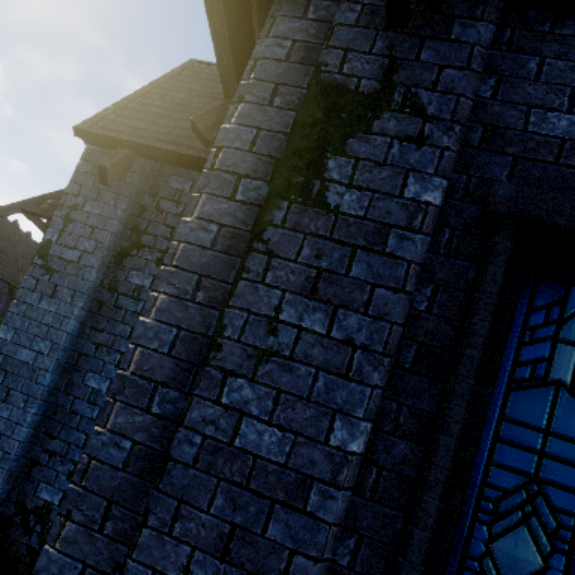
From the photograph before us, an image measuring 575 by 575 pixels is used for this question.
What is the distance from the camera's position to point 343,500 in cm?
242

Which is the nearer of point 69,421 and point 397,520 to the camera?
point 397,520

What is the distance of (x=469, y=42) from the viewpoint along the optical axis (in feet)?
11.0

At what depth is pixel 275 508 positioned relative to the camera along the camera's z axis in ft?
7.85

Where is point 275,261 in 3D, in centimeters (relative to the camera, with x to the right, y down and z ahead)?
(-9, -14, 289)

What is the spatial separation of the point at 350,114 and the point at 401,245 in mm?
929

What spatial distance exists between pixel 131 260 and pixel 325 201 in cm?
420

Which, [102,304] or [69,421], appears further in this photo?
[102,304]

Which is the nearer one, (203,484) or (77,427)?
(203,484)

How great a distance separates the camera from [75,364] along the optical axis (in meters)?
5.97

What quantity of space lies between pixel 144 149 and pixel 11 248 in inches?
800

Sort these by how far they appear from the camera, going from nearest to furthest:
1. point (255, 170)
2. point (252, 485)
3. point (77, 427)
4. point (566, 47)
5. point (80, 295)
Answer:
point (252, 485), point (255, 170), point (566, 47), point (77, 427), point (80, 295)

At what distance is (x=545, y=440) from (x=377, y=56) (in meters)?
2.53

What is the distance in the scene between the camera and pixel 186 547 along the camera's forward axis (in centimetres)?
233

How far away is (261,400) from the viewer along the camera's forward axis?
2.60 m

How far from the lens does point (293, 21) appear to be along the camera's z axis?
12.4 feet

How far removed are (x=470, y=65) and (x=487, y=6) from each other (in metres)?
0.45

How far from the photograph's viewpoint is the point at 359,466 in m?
2.50

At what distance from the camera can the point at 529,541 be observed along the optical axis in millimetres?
2622

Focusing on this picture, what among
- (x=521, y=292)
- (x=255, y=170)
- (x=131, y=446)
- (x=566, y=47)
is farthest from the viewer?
(x=566, y=47)

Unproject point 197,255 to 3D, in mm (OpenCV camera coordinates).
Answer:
(-602, -196, 3139)

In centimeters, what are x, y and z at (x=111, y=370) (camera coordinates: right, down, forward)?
(-230, 108, 593)

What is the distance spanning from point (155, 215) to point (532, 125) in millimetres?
4729
